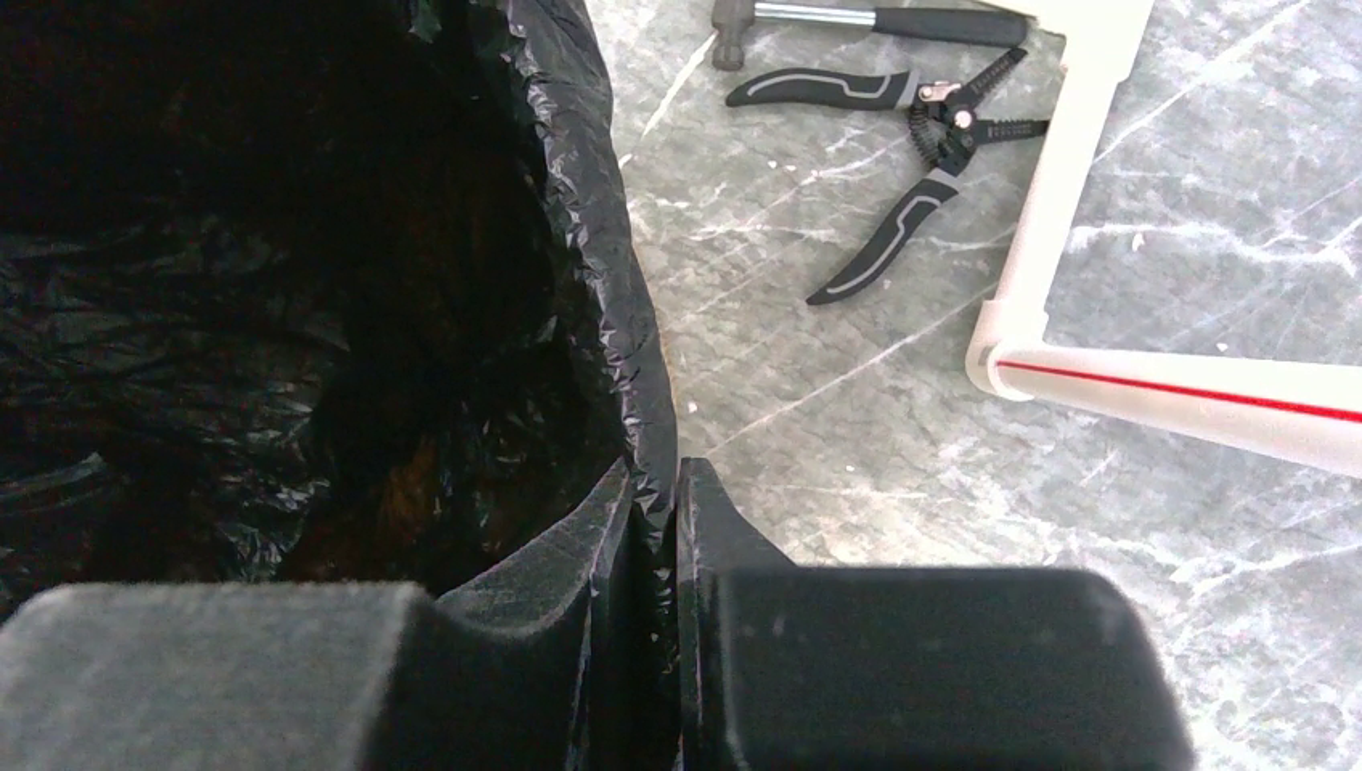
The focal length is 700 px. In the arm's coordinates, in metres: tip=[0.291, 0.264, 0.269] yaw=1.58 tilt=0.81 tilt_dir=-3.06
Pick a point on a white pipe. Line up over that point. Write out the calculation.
White pipe: pixel (1274, 408)
Spot straight below the gripper: (722, 384)
Offset right in the picture ~ 0.146 m
Offset up in the picture ~ 0.011 m (measured in the arm's xy plane; from this camera angle, the point appears below the landing spot)
Picture right, in the arm's axes = (cos(yaw), sin(yaw)) = (cos(1.58), sin(1.58)) = (-0.009, 1.000)
Picture up, in the arm's axes = (-sin(yaw), cos(yaw)) = (-1.000, -0.009)
Move = offset right * picture right + offset up * picture up = 0.146 * (-0.009, 1.000) + 0.011 * (-1.000, -0.009) = (-0.012, 0.146) m
Goal = tip + move = (0.291, 0.264) + (-0.012, 0.146) = (0.279, 0.410) m
Distance to move = sqrt((-0.012)**2 + 0.146**2) = 0.146 m
Lined up to begin with (within 0.02 m)? 0.146 >= 0.02, so no
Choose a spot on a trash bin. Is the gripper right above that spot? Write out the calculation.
Trash bin: pixel (333, 370)
Spot straight below the gripper: (722, 384)
Offset right in the picture ~ -0.148 m
Offset up in the picture ~ 0.015 m
Picture right, in the arm's axes = (cos(yaw), sin(yaw)) = (cos(1.58), sin(1.58)) = (-0.009, 1.000)
Picture up, in the arm's axes = (-sin(yaw), cos(yaw)) = (-1.000, -0.009)
Move = offset right * picture right + offset up * picture up = -0.148 * (-0.009, 1.000) + 0.015 * (-1.000, -0.009) = (-0.014, -0.148) m
Goal = tip + move = (0.291, 0.264) + (-0.014, -0.148) = (0.277, 0.116) m
Distance to move = sqrt((-0.014)**2 + (-0.148)**2) = 0.149 m
Lined up (within 0.02 m)? 0.149 >= 0.02, so no
